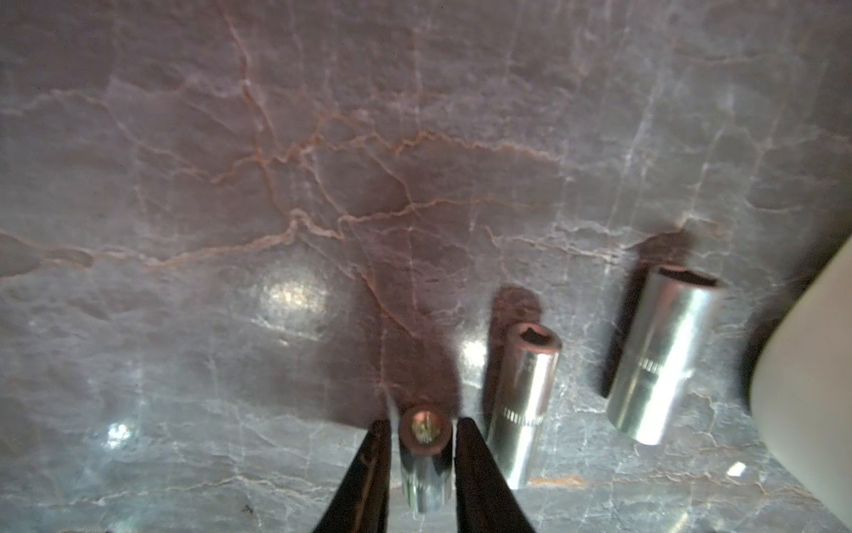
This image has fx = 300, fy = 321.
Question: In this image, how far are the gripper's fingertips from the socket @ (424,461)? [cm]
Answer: 1.0 cm

